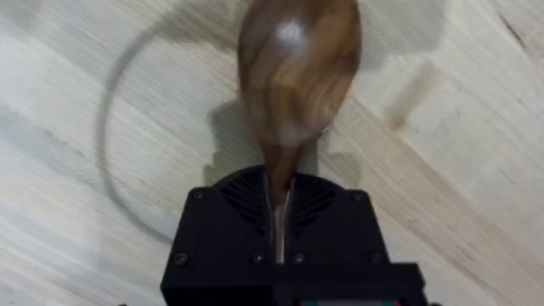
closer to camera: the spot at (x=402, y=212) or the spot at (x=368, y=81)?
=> the spot at (x=368, y=81)
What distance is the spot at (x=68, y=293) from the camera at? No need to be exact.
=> about 24 cm
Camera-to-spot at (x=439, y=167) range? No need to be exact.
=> about 22 cm
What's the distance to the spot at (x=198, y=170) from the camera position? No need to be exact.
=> about 21 cm
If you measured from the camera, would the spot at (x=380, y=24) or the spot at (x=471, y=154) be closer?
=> the spot at (x=380, y=24)
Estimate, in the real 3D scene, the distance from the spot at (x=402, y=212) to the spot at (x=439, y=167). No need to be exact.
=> about 4 cm
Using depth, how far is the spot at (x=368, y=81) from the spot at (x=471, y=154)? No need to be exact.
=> about 9 cm
